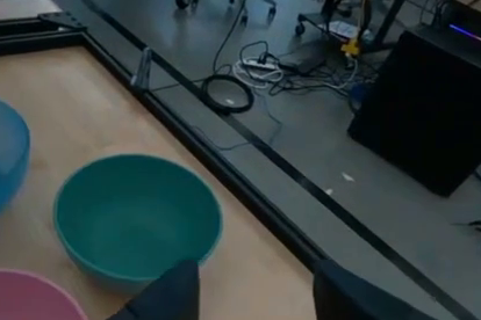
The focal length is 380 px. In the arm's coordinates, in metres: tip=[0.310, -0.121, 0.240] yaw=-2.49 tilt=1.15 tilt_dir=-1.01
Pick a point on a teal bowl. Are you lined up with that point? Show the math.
Teal bowl: pixel (138, 218)
Going straight down, the gripper lands: below the image
Error right in the image: about -0.050 m
Error up in the image: about 0.221 m
Image right, in the arm's axes = (cos(yaw), sin(yaw)) = (cos(-2.49), sin(-2.49)) = (-0.795, -0.606)
Image up, in the arm's axes = (-sin(yaw), cos(yaw)) = (0.606, -0.795)
Move = error right * image right + error up * image up = -0.050 * (-0.795, -0.606) + 0.221 * (0.606, -0.795) = (0.174, -0.145) m
New position = tip + move = (0.310, -0.121) + (0.174, -0.145) = (0.484, -0.266) m
Length of the move = sqrt(0.174^2 + (-0.145)^2) = 0.226 m
Lined up (within 0.02 m)? 0.226 >= 0.02, so no
